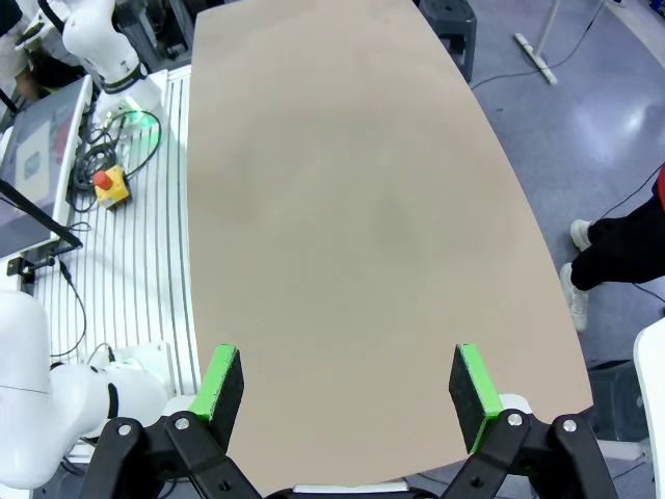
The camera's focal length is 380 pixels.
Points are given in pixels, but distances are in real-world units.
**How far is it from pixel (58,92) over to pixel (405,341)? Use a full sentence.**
Going straight from pixel (58,92) to pixel (405,341) covers 131.3 centimeters.

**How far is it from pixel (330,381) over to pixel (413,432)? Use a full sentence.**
Going straight from pixel (330,381) to pixel (413,432) covers 14.2 centimeters.

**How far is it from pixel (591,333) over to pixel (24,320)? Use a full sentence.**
Going straight from pixel (591,333) to pixel (24,320) covers 182.9 centimeters.

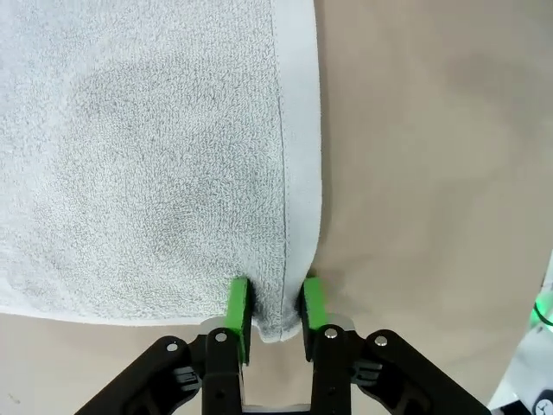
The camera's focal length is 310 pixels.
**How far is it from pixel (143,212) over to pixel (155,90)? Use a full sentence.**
Going straight from pixel (143,212) to pixel (155,90) covers 6.0 centimeters.

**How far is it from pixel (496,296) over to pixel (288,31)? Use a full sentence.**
Going straight from pixel (496,296) to pixel (288,31) covers 18.9 centimeters.

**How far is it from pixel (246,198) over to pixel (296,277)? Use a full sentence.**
Going straight from pixel (246,198) to pixel (296,277) covers 4.6 centimeters.

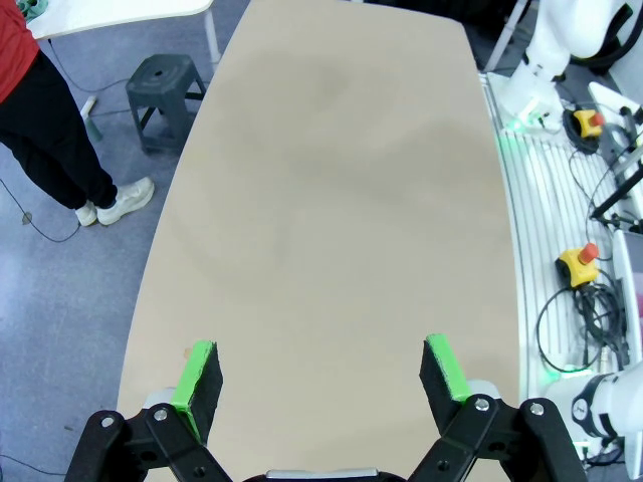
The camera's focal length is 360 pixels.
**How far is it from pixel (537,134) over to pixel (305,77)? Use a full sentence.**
Going straight from pixel (537,134) to pixel (305,77) covers 65.8 centimeters.

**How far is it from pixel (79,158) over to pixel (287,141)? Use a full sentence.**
Going straight from pixel (79,158) to pixel (287,141) covers 97.5 centimeters.

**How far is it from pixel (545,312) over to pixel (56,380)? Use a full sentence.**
Going straight from pixel (545,312) to pixel (56,380) covers 178.2 centimeters.

